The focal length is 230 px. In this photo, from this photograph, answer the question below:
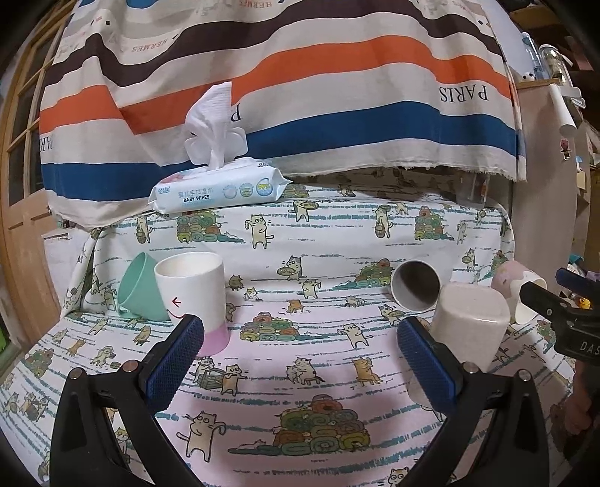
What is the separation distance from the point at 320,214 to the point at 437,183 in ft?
1.29

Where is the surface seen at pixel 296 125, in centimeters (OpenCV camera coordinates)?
(-0.4, -21.3, 35.3)

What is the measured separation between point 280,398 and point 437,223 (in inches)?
14.96

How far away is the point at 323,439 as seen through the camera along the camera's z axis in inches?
5.34

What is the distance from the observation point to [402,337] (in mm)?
102

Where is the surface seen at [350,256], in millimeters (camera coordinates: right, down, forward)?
(82, 11, 357)

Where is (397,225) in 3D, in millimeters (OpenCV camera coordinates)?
(163, -41, 356)

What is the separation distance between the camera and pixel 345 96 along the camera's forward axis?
323 millimetres

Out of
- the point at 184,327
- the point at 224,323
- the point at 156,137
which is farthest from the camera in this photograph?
the point at 156,137

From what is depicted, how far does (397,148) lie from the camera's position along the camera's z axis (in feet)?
1.03

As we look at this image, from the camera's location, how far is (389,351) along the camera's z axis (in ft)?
0.77

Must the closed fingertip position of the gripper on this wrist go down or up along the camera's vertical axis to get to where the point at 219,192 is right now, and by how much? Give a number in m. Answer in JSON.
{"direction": "up", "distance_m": 0.117}

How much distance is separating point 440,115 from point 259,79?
0.36m

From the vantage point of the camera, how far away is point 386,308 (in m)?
0.32

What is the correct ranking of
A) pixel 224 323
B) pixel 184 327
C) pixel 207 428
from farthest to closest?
1. pixel 224 323
2. pixel 207 428
3. pixel 184 327

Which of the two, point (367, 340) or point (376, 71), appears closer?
point (367, 340)

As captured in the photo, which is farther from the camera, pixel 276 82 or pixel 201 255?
pixel 276 82

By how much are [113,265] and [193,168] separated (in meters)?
0.23

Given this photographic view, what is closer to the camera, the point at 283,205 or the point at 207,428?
the point at 207,428

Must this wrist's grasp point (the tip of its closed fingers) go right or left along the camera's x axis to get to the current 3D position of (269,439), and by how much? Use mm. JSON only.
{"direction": "left", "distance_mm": 23}

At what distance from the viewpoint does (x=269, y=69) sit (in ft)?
1.01

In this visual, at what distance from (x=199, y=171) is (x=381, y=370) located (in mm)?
375

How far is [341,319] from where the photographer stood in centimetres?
30.4

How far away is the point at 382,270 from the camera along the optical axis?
38.0cm

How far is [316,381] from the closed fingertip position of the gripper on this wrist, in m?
0.12

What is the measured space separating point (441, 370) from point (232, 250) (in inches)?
12.44

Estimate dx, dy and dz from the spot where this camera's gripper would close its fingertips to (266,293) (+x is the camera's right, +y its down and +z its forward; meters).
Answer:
(-0.053, 0.037, 0.246)
